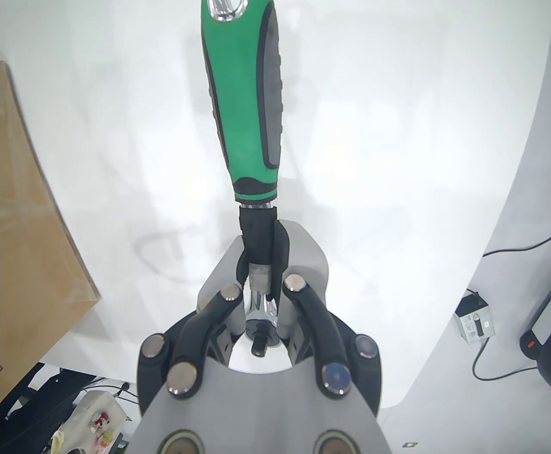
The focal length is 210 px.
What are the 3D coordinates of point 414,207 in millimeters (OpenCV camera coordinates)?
(107, -14, 150)

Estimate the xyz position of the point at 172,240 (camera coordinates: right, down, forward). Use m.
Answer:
(-0.089, 0.014, 0.187)

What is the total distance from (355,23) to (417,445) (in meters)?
2.56

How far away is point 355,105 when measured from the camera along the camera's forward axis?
12.4cm

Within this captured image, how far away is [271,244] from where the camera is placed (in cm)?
10.7

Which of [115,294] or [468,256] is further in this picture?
[115,294]

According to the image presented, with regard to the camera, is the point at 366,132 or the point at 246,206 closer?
the point at 246,206

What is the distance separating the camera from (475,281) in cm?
82.1

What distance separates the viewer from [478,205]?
0.14 meters

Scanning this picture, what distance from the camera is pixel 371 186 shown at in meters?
0.15

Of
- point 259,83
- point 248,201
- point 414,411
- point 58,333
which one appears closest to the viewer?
point 259,83

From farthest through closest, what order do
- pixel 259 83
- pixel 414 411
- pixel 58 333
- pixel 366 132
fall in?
pixel 414 411, pixel 58 333, pixel 366 132, pixel 259 83

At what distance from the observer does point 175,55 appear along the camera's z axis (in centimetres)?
12.0

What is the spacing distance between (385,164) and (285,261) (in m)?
0.10

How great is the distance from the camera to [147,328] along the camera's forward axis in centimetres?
25.2

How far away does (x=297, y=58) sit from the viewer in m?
0.12

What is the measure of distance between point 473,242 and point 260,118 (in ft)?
0.64

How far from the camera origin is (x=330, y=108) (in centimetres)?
12.6

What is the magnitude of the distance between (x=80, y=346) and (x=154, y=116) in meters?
0.36

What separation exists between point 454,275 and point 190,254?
0.784 ft

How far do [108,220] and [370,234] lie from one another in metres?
0.23

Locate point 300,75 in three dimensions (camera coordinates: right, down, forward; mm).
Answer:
(18, -90, 120)

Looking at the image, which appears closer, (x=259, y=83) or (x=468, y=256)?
(x=259, y=83)
